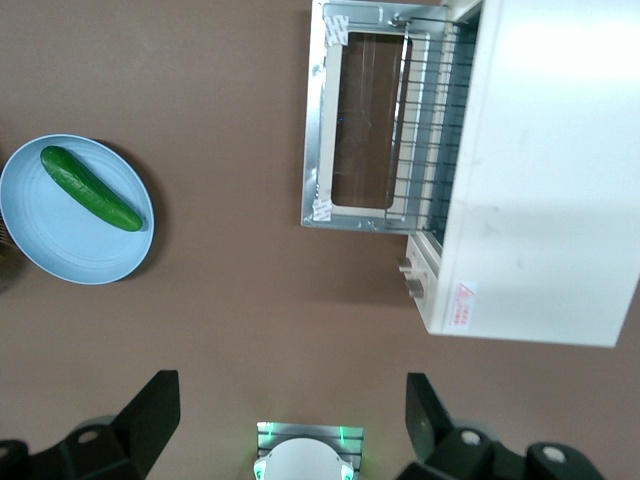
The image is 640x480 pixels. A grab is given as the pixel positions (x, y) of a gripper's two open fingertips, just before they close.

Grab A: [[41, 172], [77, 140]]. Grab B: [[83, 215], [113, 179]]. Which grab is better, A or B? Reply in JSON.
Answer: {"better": "B", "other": "off_balance"}

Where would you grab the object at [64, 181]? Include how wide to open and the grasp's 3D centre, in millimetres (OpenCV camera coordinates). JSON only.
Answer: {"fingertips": [[75, 207], [109, 175]], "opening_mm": 77, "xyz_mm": [-335, -71, 551]}

